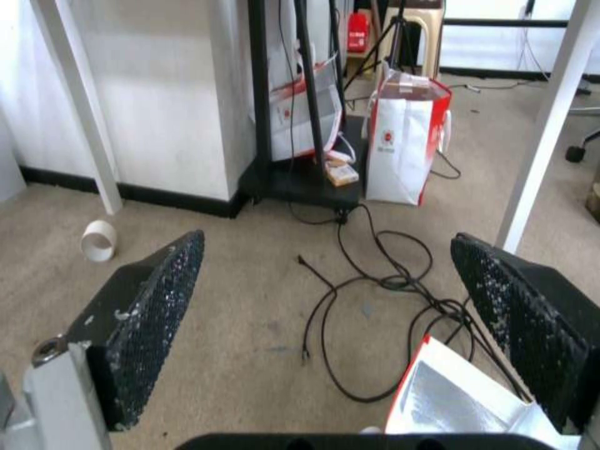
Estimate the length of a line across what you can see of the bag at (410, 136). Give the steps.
True span ≈ 24.9 cm
Edges: (370, 134), (441, 138)
Span in pixels = √((441 − 370)² + (138 − 134)²) = 71 px
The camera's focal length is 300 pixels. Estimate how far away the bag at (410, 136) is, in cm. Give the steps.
Depth = focal length × true span / span in pixels = 300 × 24.9 / 71 = 105.2 cm
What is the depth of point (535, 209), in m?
1.080
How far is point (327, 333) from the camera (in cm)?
70.2
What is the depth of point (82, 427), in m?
0.058
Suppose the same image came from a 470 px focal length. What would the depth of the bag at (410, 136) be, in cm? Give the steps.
Depth = focal length × true span / span in pixels = 470 × 24.9 / 71 = 164.8 cm
